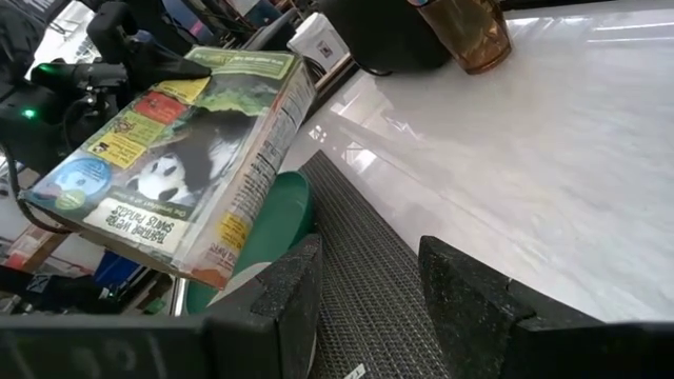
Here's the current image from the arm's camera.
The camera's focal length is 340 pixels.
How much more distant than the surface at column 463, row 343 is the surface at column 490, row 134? 11.3 inches
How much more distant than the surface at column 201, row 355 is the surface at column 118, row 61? 12.8 inches
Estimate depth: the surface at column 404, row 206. 14.9 inches
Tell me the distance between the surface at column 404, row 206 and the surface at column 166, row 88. 11.7 inches
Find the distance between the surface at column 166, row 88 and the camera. 14.9 inches
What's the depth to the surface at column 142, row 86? 15.2 inches
